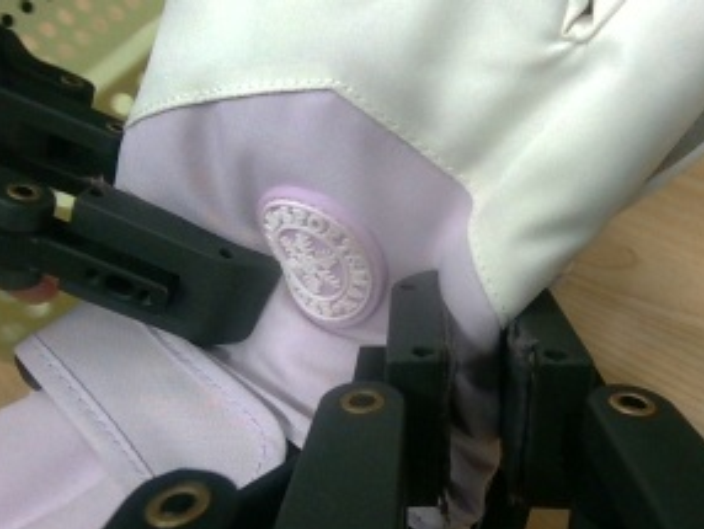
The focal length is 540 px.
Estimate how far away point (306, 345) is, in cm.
9.9
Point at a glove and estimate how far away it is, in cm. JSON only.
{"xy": [392, 141], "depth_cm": 8.0}
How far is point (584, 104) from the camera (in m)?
0.070
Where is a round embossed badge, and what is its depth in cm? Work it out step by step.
Position in the image: (323, 249)
Endpoints: (296, 187), (357, 321)
Apparent size = √((357 − 296)² + (321 − 187)²) = 147 px
Actual size ≈ 2.5 cm
Depth = focal length × actual size ÷ apparent size = 540 × 2.5 ÷ 147 = 9.2 cm
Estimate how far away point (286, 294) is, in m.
0.100
